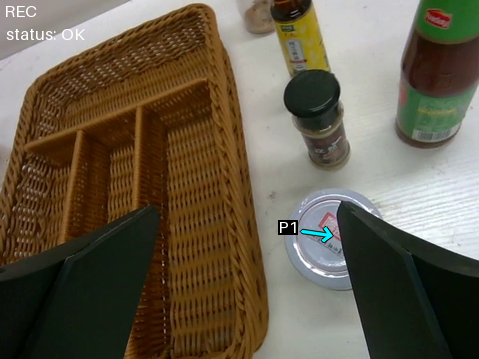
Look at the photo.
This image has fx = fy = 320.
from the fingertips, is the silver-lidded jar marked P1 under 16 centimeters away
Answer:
yes
